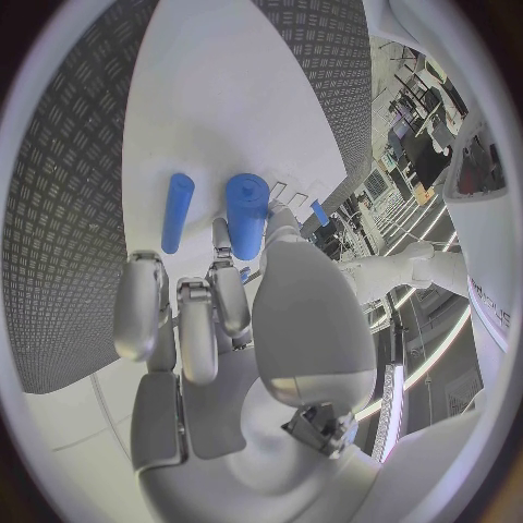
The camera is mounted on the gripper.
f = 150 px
<question>How big is the blue cylinder @ 180,187 along its longest side (mm)?</question>
<answer>50 mm.</answer>
<question>Find the distance between the blue cylinder @ 180,187 and the camera. Use mm.</question>
<answer>70 mm.</answer>
